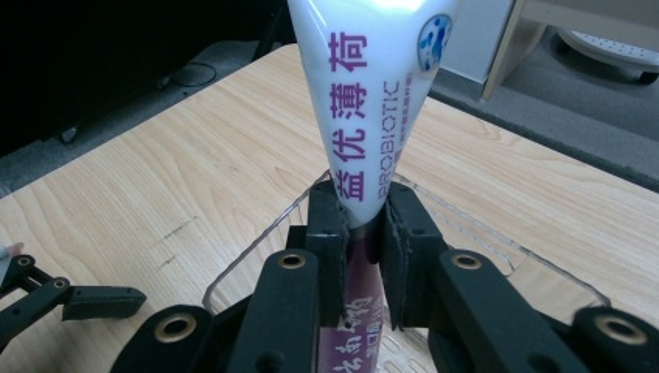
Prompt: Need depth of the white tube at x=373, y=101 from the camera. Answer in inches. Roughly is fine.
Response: 3 inches

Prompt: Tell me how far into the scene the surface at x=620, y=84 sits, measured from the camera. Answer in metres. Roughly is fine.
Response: 1.35 metres

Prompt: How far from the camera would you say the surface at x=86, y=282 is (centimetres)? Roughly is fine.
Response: 24 centimetres

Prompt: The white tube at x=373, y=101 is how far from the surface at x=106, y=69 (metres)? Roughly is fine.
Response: 1.45 metres

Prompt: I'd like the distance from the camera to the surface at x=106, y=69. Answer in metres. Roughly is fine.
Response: 1.20 metres

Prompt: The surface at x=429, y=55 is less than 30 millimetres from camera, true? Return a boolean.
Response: false

